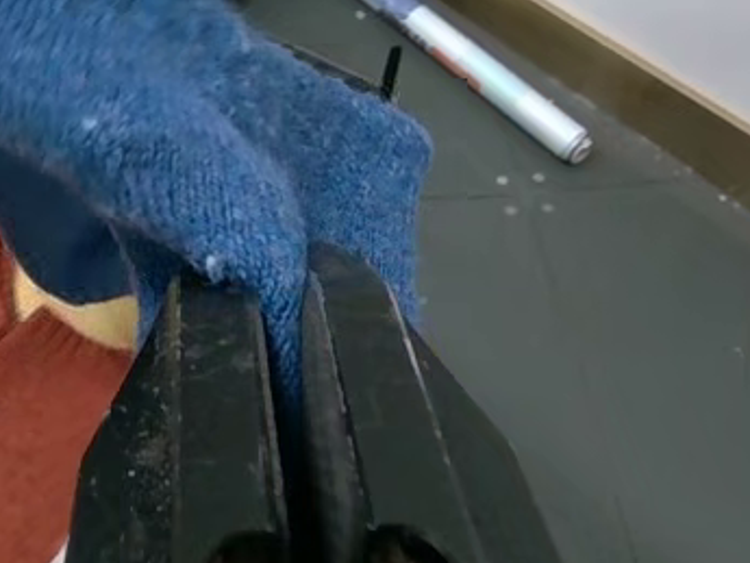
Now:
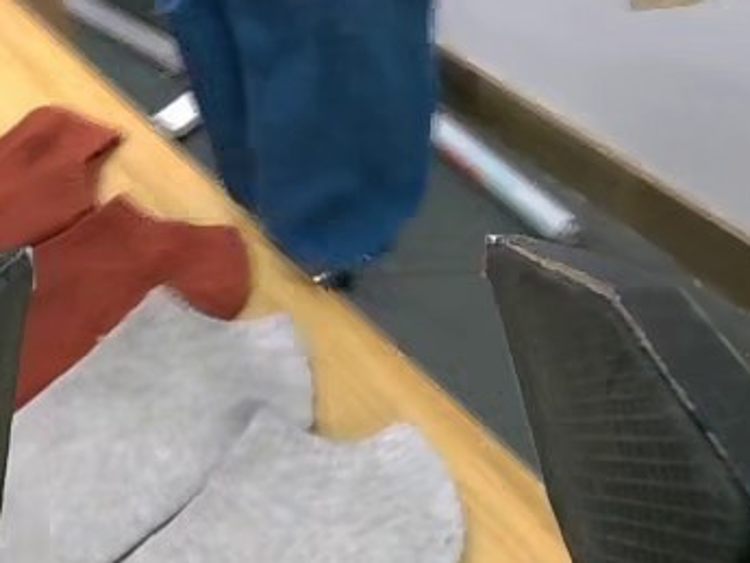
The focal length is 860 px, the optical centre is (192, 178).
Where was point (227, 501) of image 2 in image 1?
out of view
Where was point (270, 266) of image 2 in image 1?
hidden
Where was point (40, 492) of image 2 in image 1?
out of view
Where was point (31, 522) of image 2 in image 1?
out of view
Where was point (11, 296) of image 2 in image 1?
on the gripper
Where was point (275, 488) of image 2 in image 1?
out of view
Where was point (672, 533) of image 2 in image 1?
on the gripper
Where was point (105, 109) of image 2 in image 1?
hidden
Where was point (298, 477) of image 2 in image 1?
out of view
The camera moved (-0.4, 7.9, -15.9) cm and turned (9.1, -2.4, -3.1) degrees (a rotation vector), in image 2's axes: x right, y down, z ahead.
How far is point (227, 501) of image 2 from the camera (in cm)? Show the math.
Same point in image 1: out of view, so can't triangulate
Depth ≈ 34.6 cm
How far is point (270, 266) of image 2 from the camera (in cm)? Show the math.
Same point in image 1: hidden, so can't triangulate
Depth ≈ 43.7 cm
